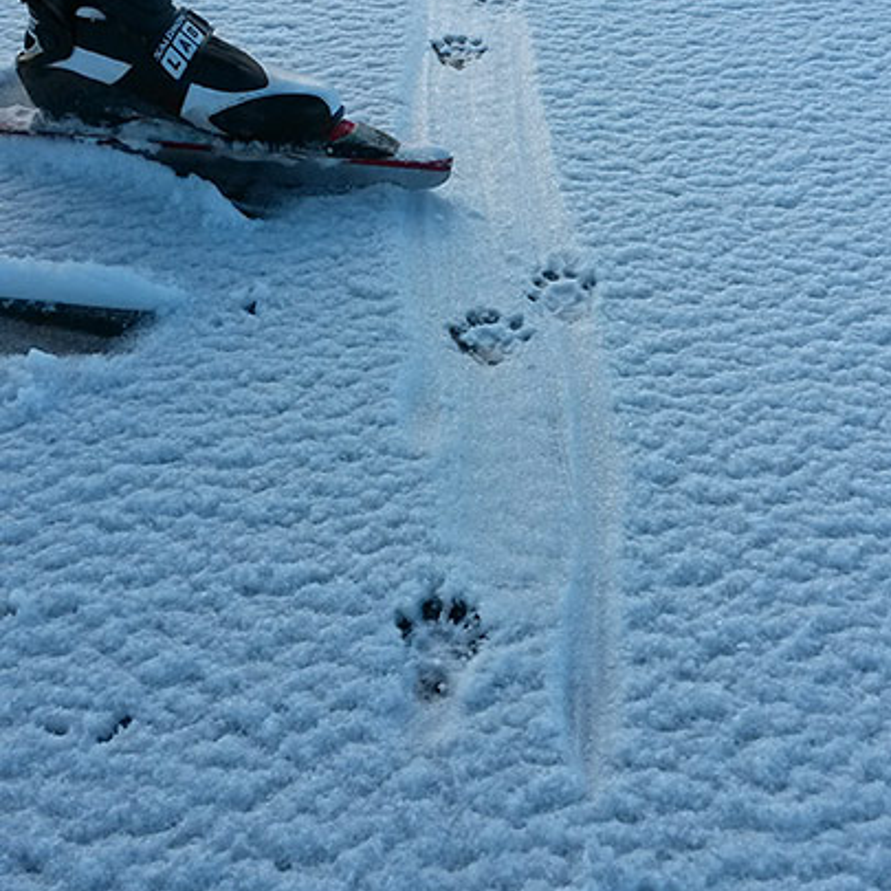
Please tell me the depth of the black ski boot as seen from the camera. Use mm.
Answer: Estimated at 1093 millimeters.
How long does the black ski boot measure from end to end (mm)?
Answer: I make the black ski boot about 276 millimeters.
